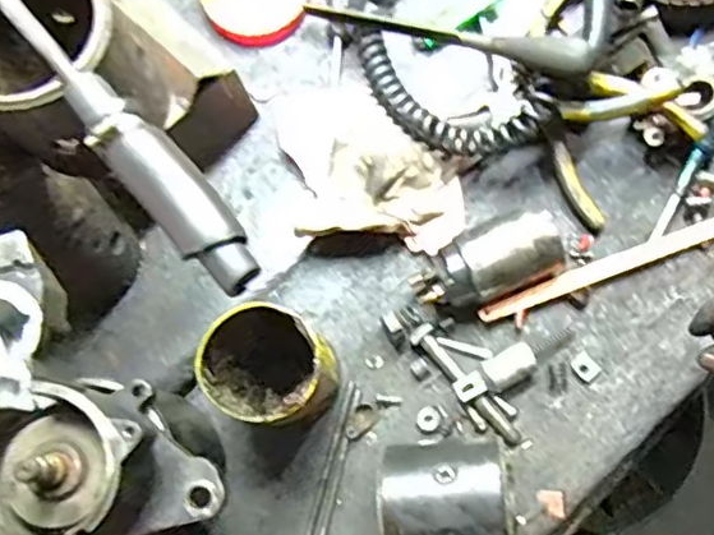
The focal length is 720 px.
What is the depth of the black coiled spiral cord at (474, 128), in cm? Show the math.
Endpoints: (352, 37), (554, 121)
Physical size ≈ 17.1 cm
Size in the image = √((554 − 352)² + (121 − 37)²) = 219 px
Depth = focal length × physical size ÷ size in the image = 720 × 17.1 ÷ 219 = 56.2 cm
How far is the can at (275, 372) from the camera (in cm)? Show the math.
Endpoints: (193, 364), (338, 364)
Physical size ≈ 10.0 cm
Size in the image = 338 − 193 = 145 px
Depth = focal length × physical size ÷ size in the image = 720 × 10.0 ÷ 145 = 49.7 cm
